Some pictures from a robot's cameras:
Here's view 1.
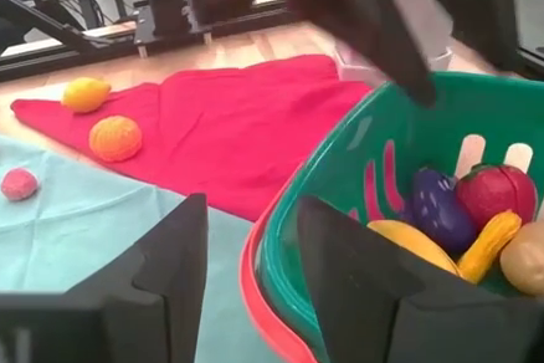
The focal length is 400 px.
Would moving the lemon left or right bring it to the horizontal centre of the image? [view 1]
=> right
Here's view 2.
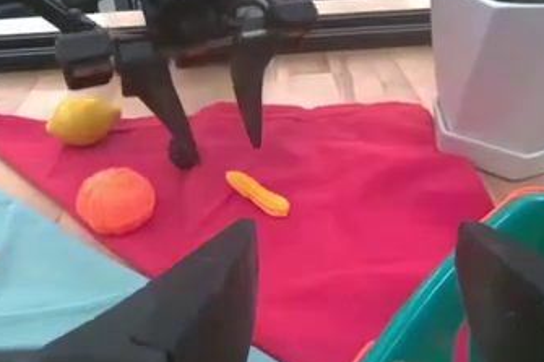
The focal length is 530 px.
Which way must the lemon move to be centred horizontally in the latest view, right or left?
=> right
